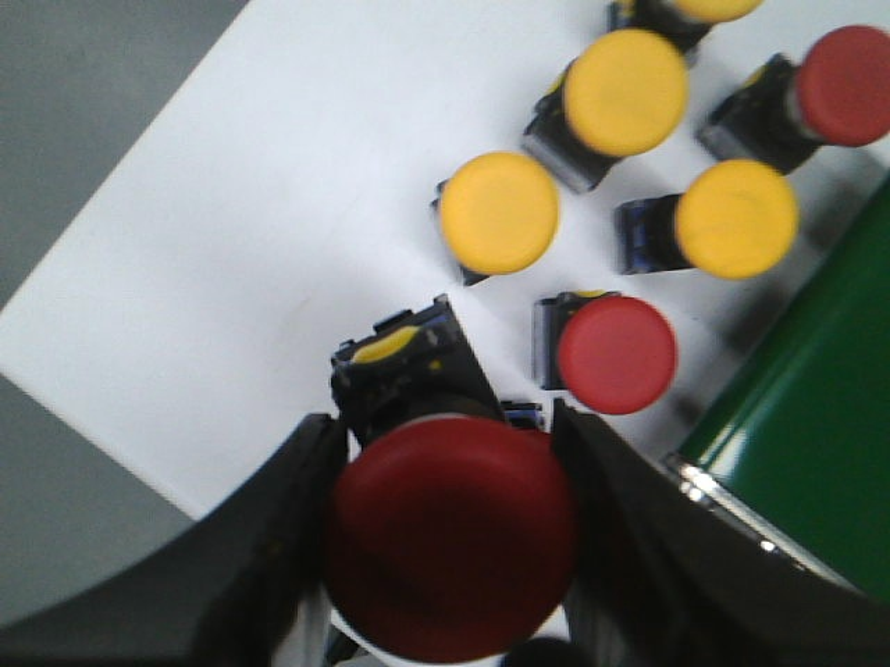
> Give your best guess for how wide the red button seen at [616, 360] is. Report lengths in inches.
Just about 1.5 inches.
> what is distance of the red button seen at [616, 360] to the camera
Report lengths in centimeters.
About 21.6 centimeters from the camera.
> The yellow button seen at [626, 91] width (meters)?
My estimate is 0.040 meters.
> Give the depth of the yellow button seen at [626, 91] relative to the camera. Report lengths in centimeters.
I'd estimate 21.2 centimeters.
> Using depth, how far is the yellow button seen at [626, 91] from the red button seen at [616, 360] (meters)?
About 0.084 meters.
